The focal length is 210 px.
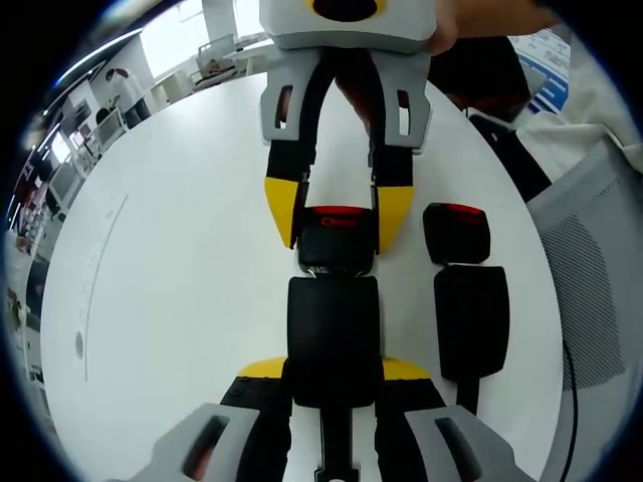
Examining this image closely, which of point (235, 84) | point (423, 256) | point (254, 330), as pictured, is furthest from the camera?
point (235, 84)

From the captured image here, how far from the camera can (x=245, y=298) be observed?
0.144m

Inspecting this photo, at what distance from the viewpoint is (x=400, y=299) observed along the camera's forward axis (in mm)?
143

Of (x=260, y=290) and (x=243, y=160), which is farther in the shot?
(x=243, y=160)

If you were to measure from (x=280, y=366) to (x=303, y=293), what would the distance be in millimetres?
39

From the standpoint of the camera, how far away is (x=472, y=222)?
0.134 metres

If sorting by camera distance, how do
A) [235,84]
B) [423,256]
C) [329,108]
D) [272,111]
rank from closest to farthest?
1. [272,111]
2. [423,256]
3. [329,108]
4. [235,84]

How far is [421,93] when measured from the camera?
8.6 cm

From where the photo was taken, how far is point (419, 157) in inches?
8.16

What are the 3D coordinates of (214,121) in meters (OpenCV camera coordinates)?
(-0.195, -0.226, 0.264)

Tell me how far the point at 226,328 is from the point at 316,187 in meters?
0.141

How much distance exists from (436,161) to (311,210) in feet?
0.559

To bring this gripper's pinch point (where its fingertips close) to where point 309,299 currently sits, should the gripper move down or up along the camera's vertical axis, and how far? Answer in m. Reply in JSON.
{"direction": "up", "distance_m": 0.036}

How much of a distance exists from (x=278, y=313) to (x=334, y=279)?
0.168 ft

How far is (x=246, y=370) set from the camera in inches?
3.31

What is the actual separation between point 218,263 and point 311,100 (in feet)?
0.451

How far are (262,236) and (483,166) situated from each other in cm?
27.9

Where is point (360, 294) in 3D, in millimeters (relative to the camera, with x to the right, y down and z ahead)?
(15, 20, 110)

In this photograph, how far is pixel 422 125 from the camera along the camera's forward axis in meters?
0.096

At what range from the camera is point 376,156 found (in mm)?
109

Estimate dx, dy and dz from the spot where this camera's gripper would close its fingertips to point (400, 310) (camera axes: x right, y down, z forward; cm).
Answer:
(4.5, -2.0, 2.4)

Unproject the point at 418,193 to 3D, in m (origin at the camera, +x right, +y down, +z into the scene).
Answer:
(0.083, -0.059, 0.184)

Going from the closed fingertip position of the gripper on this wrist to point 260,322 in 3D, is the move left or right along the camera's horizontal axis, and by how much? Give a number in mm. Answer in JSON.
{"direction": "left", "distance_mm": 52}

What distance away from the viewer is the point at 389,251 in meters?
0.159

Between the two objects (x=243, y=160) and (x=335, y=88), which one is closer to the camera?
(x=243, y=160)

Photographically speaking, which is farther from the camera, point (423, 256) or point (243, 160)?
point (243, 160)

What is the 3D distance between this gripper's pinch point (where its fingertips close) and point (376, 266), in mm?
70
